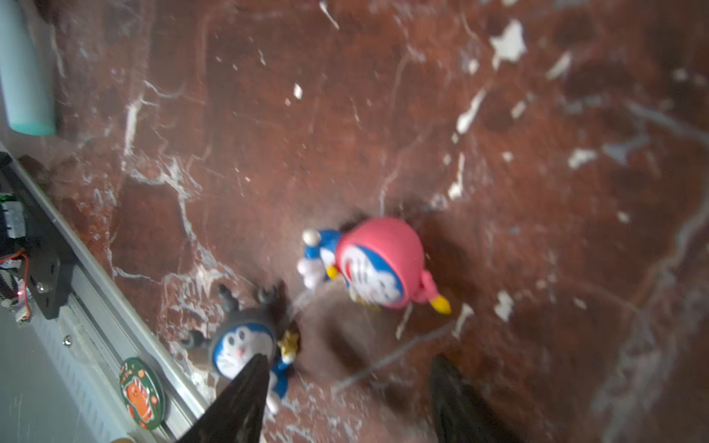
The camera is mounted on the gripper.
From where this photo was taken, how far away is pixel [468, 201]? 8.9 cm
the depth at pixel [436, 146]? 9.2 cm
Tell me the distance from the camera to pixel [469, 40]. 8.6 cm
Pixel [316, 338] is further than pixel [478, 233] by how much? 3.1 cm
Distance of pixel [437, 151] from the lens? 9.2 cm
